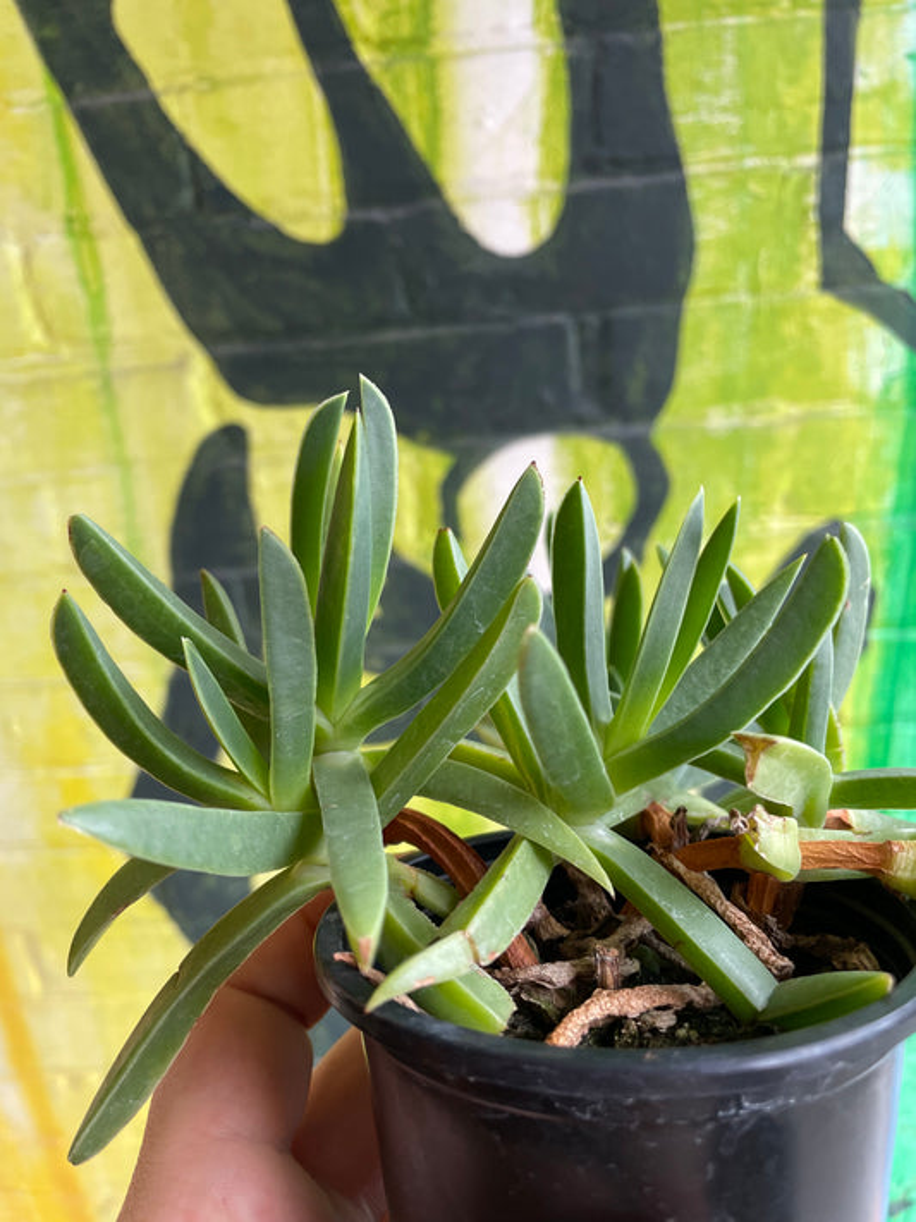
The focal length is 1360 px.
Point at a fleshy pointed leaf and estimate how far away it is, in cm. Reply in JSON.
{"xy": [346, 585], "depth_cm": 23.3}
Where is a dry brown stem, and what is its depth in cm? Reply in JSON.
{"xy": [626, 1008], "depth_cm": 21.8}
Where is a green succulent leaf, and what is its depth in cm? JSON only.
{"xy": [189, 1002], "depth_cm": 22.6}
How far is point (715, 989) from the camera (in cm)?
21.8
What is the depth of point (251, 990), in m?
0.307
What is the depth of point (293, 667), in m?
0.217
